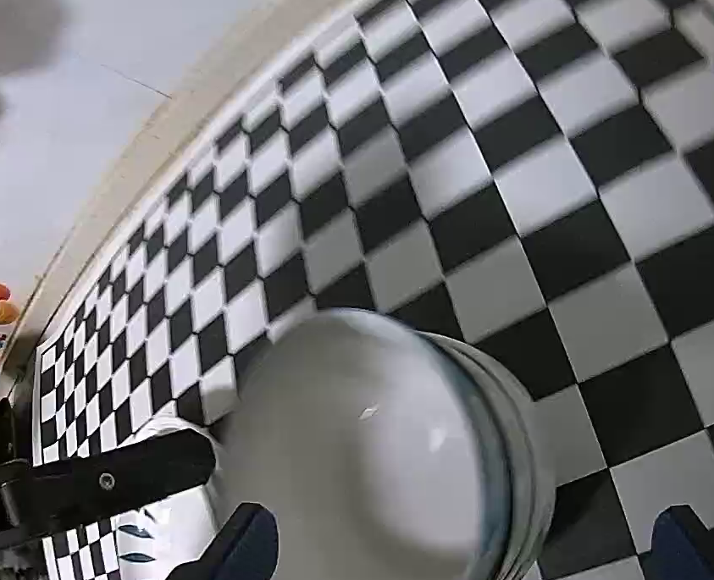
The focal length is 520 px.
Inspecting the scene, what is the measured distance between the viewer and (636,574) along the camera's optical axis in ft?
0.536

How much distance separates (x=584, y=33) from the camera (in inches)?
9.74

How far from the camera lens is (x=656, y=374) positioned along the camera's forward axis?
0.182 meters

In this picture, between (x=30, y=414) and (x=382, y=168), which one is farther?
(x=30, y=414)

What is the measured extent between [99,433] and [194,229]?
0.262m

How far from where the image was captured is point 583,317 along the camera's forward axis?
0.210 meters

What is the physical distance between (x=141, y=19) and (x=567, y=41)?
380mm

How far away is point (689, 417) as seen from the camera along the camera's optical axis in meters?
0.169

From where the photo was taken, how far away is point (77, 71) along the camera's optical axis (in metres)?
0.443

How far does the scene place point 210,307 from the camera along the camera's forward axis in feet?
1.335

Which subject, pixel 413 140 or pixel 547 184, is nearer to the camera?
pixel 547 184

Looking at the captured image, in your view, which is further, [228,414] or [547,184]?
[228,414]

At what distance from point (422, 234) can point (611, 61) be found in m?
0.141

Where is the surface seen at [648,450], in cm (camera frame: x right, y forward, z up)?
(11.4, 17.6, -6.2)

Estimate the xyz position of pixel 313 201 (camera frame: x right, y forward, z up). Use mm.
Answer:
(-31, 353, 60)

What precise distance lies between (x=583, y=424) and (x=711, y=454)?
5.7cm

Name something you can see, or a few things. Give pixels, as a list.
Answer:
- bowls (383, 496)

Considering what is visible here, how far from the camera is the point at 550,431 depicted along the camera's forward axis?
0.206 metres
